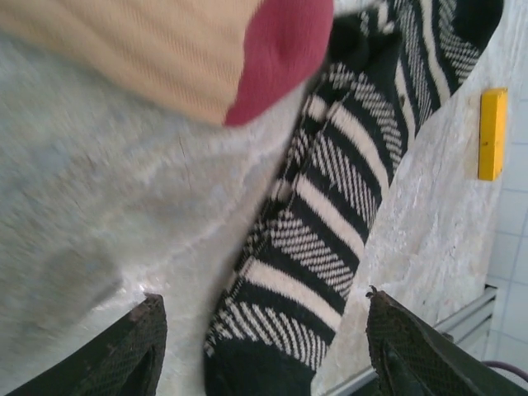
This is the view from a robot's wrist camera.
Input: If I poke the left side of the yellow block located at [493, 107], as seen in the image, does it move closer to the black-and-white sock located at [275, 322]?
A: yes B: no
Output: B
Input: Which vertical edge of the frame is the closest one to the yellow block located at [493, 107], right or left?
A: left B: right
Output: B
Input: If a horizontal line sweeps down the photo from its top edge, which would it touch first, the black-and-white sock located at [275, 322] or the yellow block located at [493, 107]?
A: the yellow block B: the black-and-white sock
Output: A
